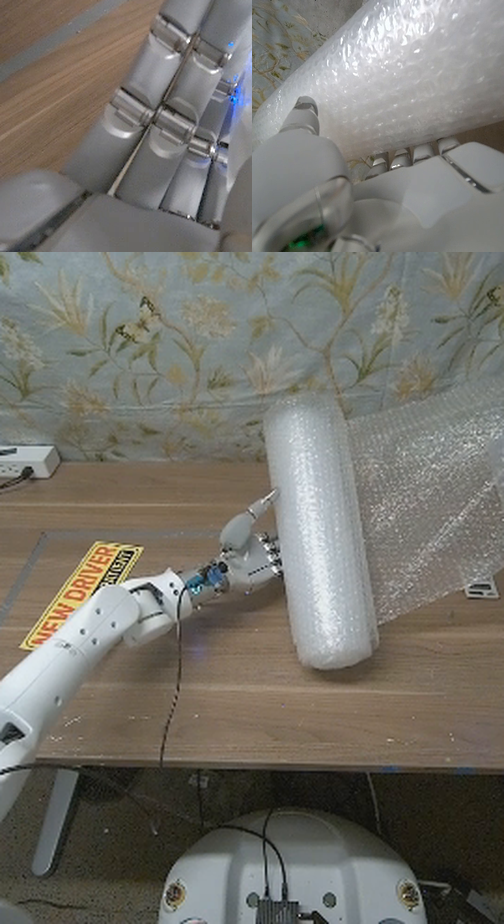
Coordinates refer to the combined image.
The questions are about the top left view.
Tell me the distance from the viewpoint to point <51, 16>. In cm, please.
~38.9 cm
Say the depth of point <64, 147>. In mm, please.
~545 mm
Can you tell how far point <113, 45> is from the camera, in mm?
~447 mm
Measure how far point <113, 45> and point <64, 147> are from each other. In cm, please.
~20.1 cm
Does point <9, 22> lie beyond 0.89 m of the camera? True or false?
False
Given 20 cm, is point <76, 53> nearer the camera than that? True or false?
False
